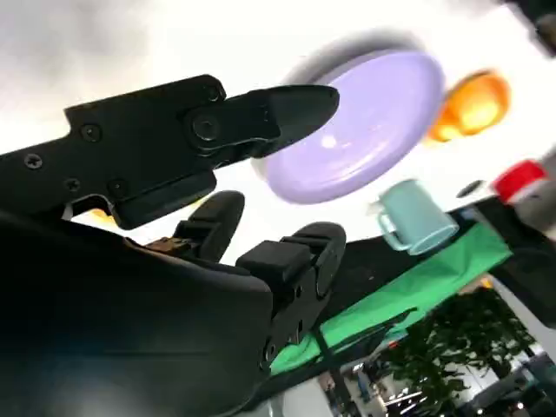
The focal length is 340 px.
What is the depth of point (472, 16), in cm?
30.0
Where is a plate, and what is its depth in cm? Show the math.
Position in the image: (364, 130)
Edges: (301, 203), (416, 51)
Span in the image = √((416 − 301)² + (203 − 51)²) = 191 px
Physical span ≈ 18.5 cm
Distance from the camera = focal length × physical span / span in the image = 340 × 18.5 / 191 = 32.9 cm
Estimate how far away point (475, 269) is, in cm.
104.6
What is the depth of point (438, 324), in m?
3.983
